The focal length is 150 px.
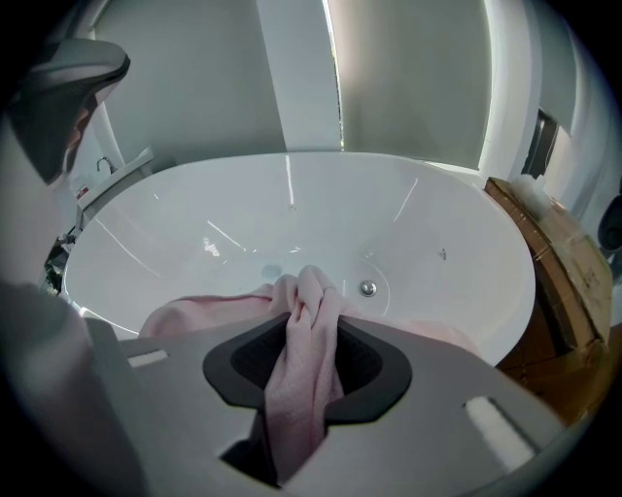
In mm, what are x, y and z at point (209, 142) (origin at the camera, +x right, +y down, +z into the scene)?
(-542, -541, 589)

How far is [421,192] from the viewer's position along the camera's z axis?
36.5 cm

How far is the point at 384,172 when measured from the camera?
397 mm

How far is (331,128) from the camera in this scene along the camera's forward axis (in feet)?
1.373

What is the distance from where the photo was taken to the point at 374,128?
19.62 inches

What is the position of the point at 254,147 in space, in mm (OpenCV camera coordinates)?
(-282, -475, 614)

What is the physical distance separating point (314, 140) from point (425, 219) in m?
0.449

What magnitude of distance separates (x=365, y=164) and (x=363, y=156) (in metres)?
0.027

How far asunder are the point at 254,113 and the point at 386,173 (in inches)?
23.95

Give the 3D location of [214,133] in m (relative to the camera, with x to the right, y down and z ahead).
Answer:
(-0.494, -0.562, 0.556)

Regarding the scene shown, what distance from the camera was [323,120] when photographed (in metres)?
0.403

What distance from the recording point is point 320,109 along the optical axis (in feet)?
1.234

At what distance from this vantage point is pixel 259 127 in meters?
0.543

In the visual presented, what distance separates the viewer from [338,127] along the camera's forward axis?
413 mm

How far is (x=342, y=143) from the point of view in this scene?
457 mm
